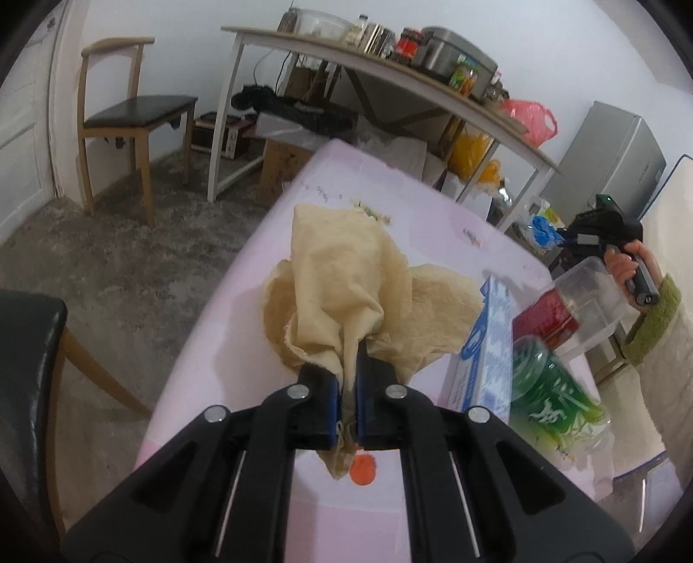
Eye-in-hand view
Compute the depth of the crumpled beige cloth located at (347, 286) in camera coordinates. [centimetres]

10.6 cm, roughly.

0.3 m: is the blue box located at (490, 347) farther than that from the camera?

no

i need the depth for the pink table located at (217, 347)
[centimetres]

I'd estimate 16.7 cm.

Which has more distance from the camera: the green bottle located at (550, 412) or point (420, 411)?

The green bottle located at (550, 412), I'd say.

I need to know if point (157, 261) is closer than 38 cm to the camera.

no

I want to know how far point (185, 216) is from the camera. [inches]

About 36.7 in from the camera.

